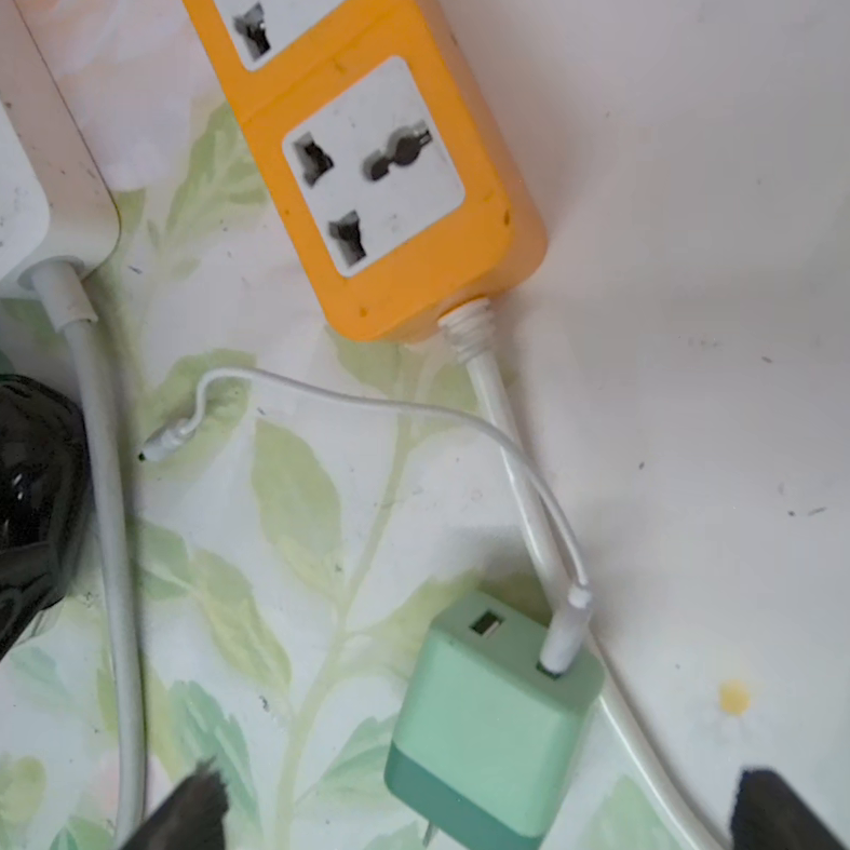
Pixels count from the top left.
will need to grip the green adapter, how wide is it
4.1 centimeters or so.
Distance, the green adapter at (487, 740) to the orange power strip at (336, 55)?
My estimate is 14.6 centimeters.
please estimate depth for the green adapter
About 16.4 centimeters from the camera.
